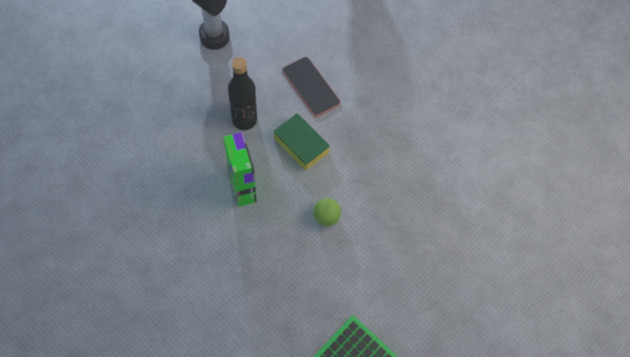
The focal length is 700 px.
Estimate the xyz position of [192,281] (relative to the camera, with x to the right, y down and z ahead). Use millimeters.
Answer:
(-259, 217, 1482)

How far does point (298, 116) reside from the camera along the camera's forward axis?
5.320 feet

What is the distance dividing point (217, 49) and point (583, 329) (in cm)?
105.3

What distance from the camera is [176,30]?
175.1cm

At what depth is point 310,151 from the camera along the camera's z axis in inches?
62.39

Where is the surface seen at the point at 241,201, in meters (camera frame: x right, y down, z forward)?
(-0.160, 0.049, 1.533)

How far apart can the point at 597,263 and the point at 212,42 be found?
3.355 ft

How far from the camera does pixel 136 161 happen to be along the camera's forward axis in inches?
62.78

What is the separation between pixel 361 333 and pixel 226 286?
299 millimetres

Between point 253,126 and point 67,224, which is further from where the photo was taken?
point 253,126

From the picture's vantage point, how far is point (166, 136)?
1.624 metres

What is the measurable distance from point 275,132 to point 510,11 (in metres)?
0.715

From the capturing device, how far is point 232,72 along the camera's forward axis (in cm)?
170.5

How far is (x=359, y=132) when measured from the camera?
1651 mm

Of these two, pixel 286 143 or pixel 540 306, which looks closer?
pixel 540 306

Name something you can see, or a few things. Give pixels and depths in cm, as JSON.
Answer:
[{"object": "phone", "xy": [310, 86], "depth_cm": 168.9}, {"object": "bottle", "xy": [242, 97], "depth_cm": 151.0}]

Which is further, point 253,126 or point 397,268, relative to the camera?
point 253,126

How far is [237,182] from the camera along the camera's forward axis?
1442mm
